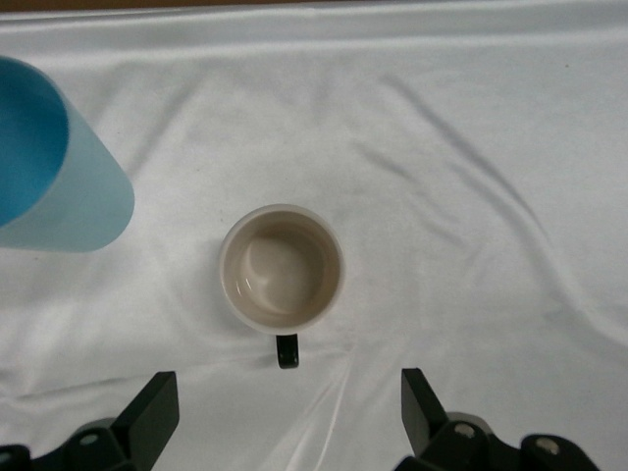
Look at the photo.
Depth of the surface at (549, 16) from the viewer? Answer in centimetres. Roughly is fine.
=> 40 cm
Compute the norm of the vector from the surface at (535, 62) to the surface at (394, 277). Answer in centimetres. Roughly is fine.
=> 27 cm
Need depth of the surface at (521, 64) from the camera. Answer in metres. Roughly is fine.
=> 0.39 m
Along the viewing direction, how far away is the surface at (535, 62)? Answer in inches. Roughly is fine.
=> 15 in
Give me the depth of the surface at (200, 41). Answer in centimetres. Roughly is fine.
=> 38 cm
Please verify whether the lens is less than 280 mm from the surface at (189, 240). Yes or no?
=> no
